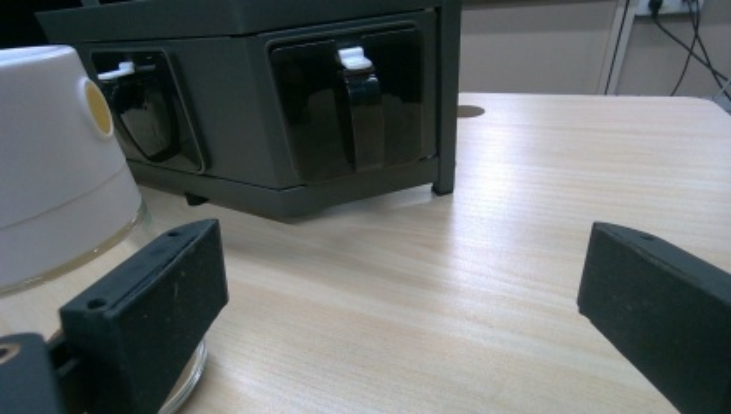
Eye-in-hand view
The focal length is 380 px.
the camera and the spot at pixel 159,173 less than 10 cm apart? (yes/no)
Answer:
No
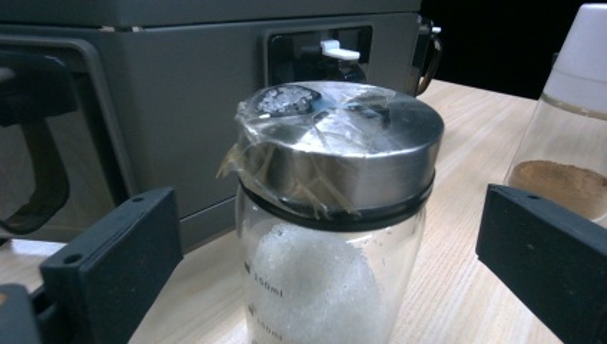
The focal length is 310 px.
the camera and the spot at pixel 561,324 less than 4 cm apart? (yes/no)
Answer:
No
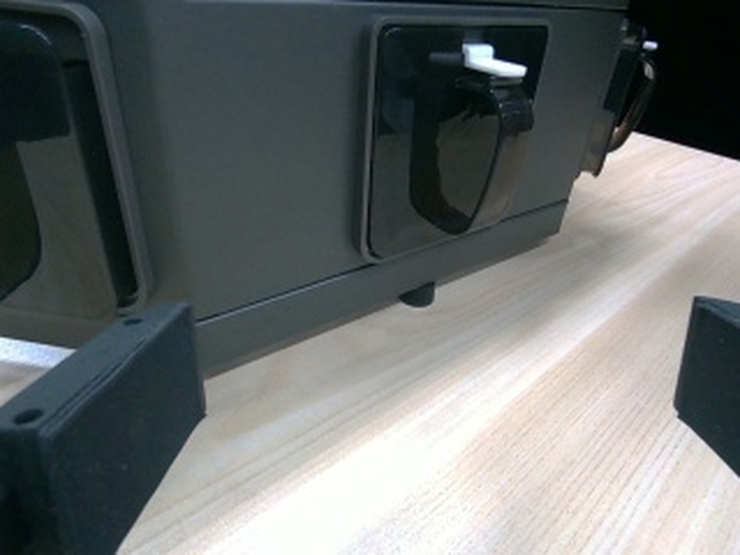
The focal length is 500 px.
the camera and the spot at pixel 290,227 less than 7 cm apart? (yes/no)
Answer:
No
